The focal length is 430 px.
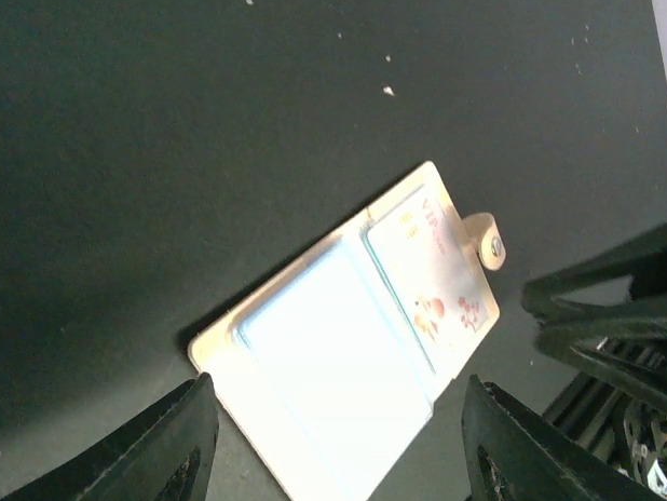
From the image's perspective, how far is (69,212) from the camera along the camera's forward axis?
0.428 ft

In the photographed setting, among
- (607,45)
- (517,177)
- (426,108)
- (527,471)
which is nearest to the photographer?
(527,471)

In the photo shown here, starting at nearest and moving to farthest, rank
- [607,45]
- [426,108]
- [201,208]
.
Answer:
[201,208], [426,108], [607,45]

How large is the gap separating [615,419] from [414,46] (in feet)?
1.077

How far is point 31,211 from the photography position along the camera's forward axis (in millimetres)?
125

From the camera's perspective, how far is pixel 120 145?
141mm

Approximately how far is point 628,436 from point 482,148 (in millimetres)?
270

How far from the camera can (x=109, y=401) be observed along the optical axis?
13.2 cm

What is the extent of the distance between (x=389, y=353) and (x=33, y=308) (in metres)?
0.137

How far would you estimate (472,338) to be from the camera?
236mm

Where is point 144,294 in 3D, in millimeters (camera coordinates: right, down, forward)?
(-63, 15, 141)

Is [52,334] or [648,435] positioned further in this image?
[648,435]

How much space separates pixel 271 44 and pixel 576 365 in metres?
0.196

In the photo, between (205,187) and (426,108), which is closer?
(205,187)

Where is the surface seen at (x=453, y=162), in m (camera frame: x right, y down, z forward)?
(0.069, -0.051, 0.244)

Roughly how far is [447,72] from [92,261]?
0.213 m

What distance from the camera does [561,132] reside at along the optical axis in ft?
1.077

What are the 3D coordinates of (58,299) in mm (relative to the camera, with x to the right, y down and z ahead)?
(-83, 15, 127)

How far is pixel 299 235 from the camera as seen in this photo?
0.587 ft

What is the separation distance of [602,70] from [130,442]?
0.472 meters

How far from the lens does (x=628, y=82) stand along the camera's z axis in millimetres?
426

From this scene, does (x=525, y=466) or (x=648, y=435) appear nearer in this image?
(x=525, y=466)

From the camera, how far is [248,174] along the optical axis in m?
0.167
